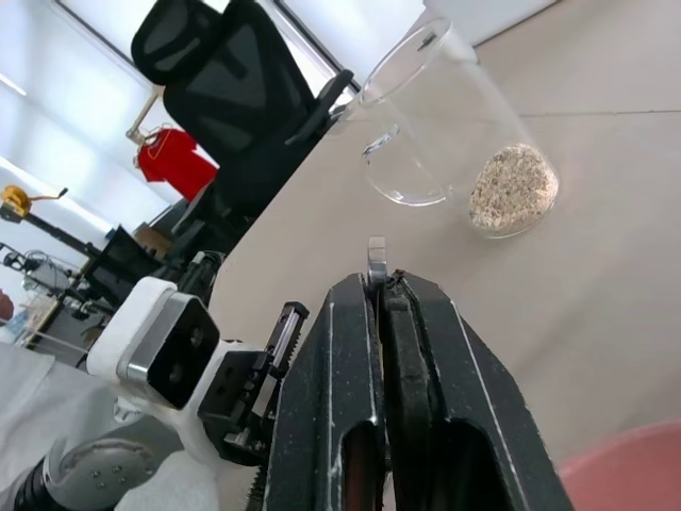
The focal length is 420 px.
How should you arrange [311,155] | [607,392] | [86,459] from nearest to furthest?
[607,392] → [86,459] → [311,155]

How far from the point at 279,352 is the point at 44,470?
0.619 ft

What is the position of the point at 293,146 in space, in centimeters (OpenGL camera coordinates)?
(-9.7, 24.5, -95.4)

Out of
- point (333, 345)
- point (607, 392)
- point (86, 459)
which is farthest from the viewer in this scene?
point (86, 459)

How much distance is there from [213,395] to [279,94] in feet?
3.296

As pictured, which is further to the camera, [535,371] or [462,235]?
[462,235]

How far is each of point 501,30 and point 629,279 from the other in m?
0.340

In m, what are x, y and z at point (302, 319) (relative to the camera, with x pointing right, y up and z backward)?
(-0.019, -0.037, -0.240)

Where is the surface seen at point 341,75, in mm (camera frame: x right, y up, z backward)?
(11, 415, -970)

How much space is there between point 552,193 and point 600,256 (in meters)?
0.050

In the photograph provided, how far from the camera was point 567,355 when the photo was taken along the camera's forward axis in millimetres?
194

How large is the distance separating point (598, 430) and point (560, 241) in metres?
0.106

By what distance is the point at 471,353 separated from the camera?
0.213 feet

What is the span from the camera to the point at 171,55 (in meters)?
1.051

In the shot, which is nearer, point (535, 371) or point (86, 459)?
point (535, 371)

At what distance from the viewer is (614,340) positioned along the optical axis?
0.183 metres

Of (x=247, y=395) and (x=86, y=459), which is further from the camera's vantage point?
(x=86, y=459)

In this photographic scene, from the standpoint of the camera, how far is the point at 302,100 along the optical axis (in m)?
1.063

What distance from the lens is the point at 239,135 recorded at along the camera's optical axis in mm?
1191

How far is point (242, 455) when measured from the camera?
196mm

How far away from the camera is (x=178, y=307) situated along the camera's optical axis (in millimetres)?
183

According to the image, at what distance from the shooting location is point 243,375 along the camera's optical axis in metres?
0.204

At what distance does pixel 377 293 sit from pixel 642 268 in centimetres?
17.0
